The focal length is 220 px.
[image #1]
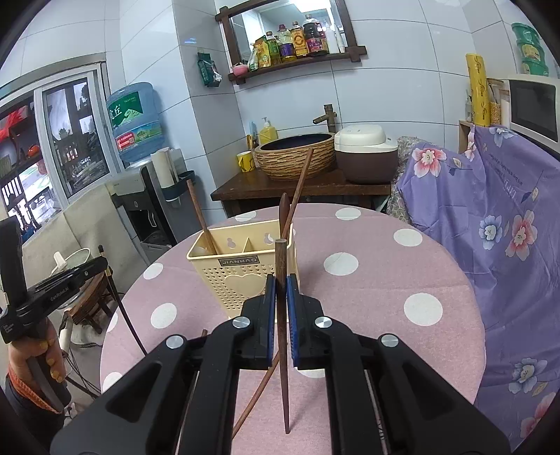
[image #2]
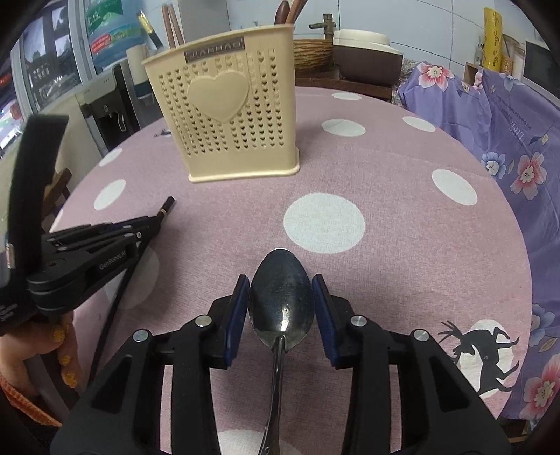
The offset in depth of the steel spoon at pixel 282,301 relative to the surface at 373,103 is -0.284 metres.
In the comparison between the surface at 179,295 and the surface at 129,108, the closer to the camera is the surface at 179,295.
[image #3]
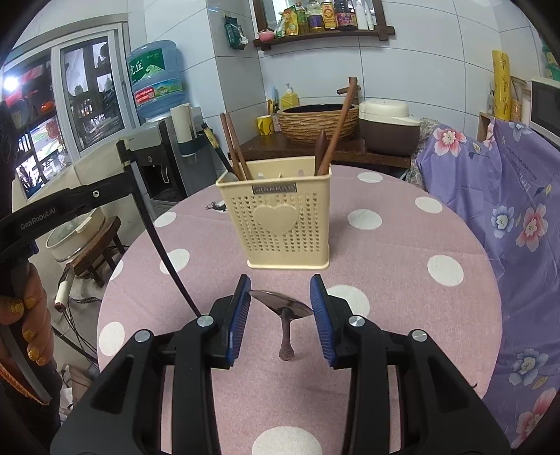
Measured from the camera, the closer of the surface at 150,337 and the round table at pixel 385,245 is the surface at 150,337.
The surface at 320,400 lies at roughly 0.171 metres from the camera.
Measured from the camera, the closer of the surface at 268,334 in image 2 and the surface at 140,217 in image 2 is the surface at 268,334 in image 2.
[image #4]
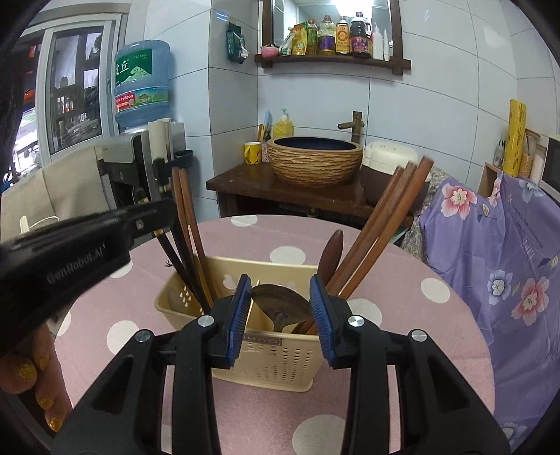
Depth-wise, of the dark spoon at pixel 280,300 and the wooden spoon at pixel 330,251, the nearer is the dark spoon.
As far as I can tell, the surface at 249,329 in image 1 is 0.074 metres from the camera.
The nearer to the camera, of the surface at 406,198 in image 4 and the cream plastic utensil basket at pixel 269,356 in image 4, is the surface at 406,198 in image 4.
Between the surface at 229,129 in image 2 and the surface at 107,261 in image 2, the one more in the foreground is the surface at 107,261 in image 2.
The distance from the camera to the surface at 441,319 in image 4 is 0.271 metres.
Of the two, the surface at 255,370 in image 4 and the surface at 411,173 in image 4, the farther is the surface at 255,370 in image 4.
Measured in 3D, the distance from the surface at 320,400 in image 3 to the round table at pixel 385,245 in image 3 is 0.269 metres.
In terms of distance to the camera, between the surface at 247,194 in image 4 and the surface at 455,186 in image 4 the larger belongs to the surface at 247,194 in image 4.
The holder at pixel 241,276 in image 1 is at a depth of 0.275 metres.
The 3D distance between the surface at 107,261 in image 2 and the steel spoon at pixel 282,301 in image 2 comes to 0.100 metres.
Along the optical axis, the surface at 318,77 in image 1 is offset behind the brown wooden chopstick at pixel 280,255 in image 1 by 0.808 metres.
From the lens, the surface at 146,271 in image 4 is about 0.378 metres away.
